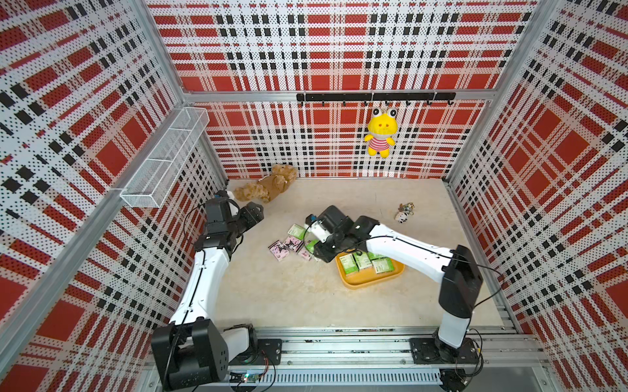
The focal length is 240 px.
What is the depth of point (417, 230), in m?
1.04
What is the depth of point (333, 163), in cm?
123.3
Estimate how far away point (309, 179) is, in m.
1.28
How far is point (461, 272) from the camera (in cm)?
51.5
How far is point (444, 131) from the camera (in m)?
1.07
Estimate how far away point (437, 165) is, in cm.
121.3
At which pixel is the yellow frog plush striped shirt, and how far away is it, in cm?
(383, 125), 92.5 cm
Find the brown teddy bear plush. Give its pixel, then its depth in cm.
(266, 188), 107.4 cm
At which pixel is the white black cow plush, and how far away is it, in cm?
(401, 217), 106.1 cm
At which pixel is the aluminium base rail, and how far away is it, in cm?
(325, 355), 74.6 cm
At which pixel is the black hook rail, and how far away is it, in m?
(408, 96), 0.905 m
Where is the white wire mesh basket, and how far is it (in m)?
(148, 187), 0.694 m
